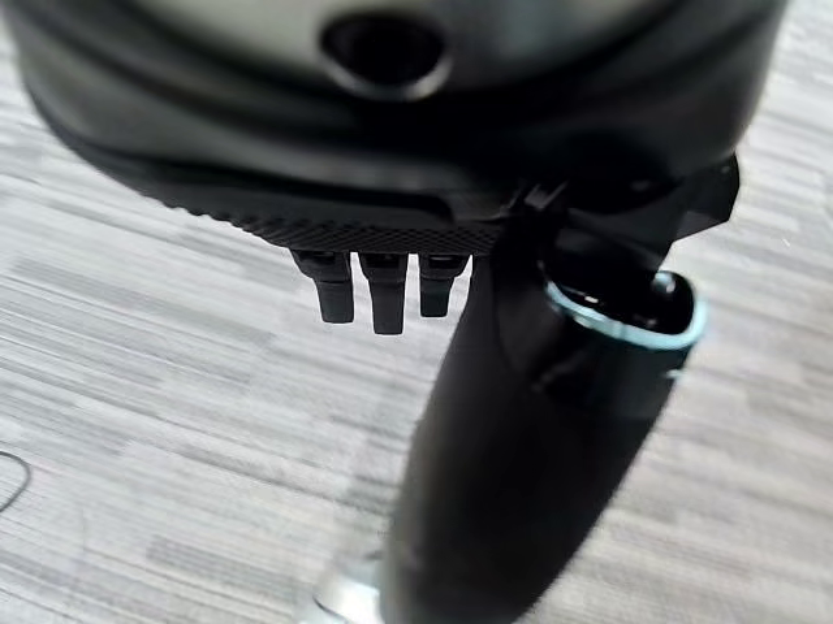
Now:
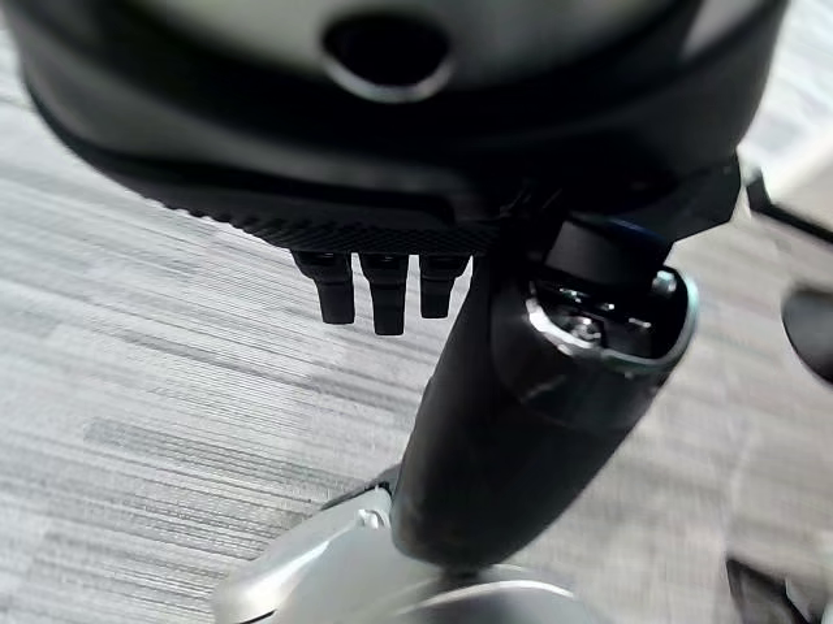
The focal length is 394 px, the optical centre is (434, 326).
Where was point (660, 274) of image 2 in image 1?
on the gripper
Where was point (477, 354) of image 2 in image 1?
on the gripper
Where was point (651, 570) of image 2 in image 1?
out of view
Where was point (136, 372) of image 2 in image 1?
[159, 533]
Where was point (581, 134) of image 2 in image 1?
on the gripper
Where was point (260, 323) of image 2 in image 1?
[276, 476]
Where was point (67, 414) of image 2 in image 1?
[99, 576]
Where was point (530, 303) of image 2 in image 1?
moved
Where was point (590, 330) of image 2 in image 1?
moved
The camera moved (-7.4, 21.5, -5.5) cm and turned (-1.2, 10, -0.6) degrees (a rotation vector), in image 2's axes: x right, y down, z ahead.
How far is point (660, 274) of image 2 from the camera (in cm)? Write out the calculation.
In image 1: it moves with the camera, so can't triangulate
Depth by eye ≈ 6.5 cm
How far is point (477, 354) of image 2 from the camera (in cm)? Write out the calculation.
In image 1: it moves with the camera, so can't triangulate
Depth by eye ≈ 6.8 cm
